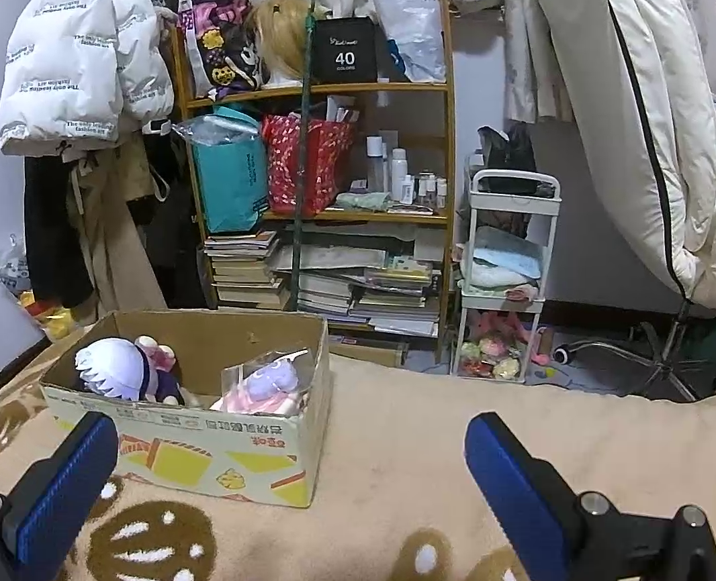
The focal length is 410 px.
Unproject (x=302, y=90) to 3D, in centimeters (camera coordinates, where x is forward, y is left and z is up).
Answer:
(88.6, 11.6, 46.8)

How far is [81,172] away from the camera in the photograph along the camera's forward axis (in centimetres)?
88.5

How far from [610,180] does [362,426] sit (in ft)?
2.38

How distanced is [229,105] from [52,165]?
503mm

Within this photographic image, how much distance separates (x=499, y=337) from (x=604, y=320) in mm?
515

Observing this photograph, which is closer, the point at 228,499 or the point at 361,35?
the point at 228,499

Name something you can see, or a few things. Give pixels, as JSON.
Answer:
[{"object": "clear bag", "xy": [263, 384]}]

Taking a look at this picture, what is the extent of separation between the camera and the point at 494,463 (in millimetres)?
92

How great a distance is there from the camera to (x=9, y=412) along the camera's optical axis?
1.229 feet

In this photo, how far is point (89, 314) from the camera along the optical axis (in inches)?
41.32

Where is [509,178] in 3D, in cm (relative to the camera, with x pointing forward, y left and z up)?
(78.2, -31.2, 22.4)

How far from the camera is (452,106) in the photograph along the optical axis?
85.9 cm

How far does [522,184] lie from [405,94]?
20.68 inches

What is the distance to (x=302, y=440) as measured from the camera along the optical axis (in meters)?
0.28

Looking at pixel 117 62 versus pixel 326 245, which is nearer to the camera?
pixel 117 62

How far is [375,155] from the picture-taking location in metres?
1.04

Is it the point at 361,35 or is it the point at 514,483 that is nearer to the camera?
the point at 514,483

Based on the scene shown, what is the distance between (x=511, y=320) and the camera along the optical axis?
1.21 meters
